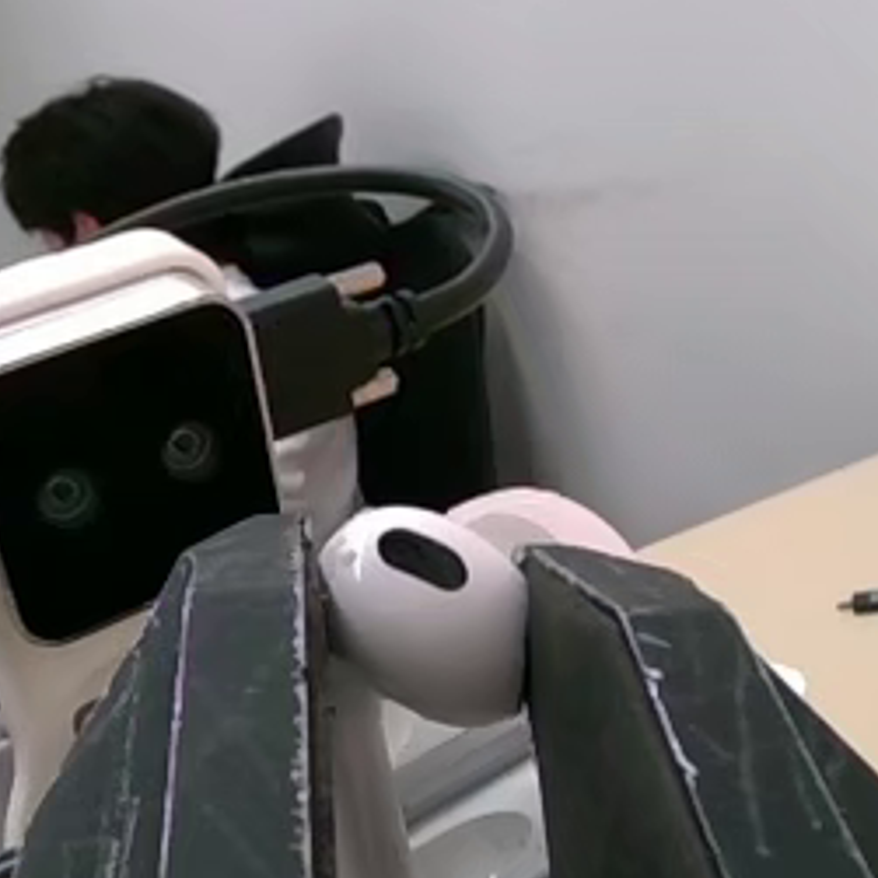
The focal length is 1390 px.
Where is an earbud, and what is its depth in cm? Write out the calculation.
Location: (425, 599)
Edges: (425, 512), (425, 715)
Size in pixels = 715 - 512 = 203 px
True size ≈ 1.4 cm
Depth = focal length · true size / size in pixels = 1390 · 1.4 / 203 = 9.6 cm
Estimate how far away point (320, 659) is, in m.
0.081
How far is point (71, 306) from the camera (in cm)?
18.3
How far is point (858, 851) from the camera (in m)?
0.064
